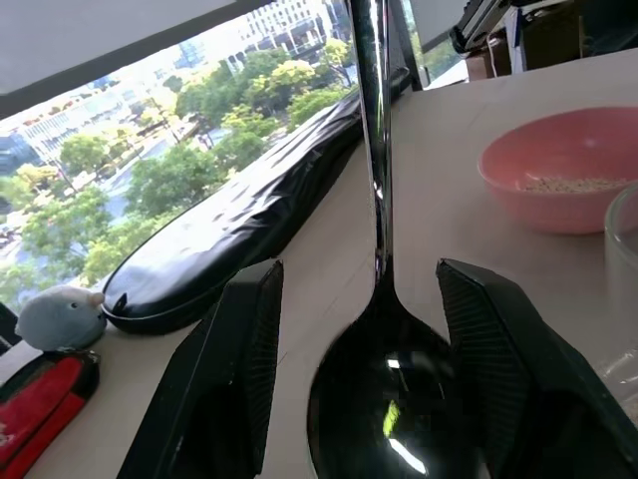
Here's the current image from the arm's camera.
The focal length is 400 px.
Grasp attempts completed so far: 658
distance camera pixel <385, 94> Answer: ~8.1 cm
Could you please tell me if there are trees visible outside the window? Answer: Yes, there are green trees outside the window.
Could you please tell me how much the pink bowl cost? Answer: Sorry, the photo can't show that.
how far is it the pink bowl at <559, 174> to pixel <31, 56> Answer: ~55.3 cm
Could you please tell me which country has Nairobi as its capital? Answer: Kenya
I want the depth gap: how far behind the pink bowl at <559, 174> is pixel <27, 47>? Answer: ~12.8 cm
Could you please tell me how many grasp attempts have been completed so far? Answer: 658 grasp attempts
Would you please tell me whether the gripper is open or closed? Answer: The gripper is open, with a clear gap between its fingers.
